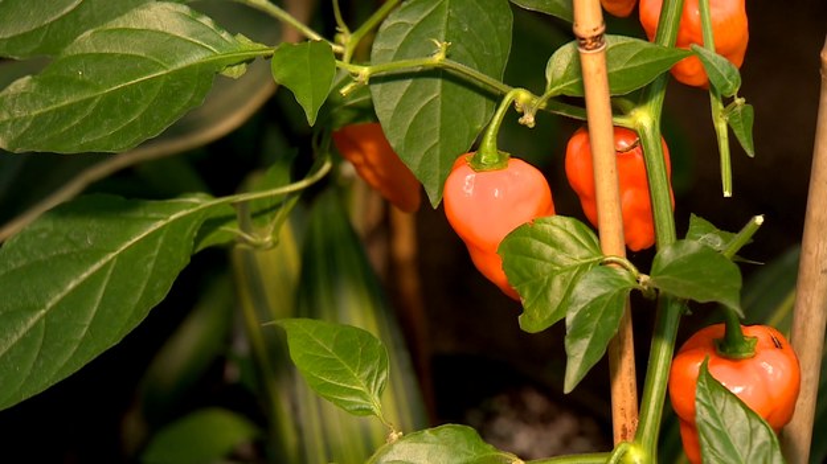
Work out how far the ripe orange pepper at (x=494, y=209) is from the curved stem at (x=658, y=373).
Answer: 7.7 cm
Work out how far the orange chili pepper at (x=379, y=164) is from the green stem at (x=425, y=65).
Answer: 10.7 cm
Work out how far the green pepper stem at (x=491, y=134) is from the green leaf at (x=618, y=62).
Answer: 5.2 cm
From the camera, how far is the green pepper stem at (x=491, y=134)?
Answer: 61.3 cm
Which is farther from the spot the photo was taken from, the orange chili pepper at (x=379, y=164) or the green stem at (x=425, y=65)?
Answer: the orange chili pepper
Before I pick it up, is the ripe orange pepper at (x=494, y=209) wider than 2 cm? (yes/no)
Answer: yes
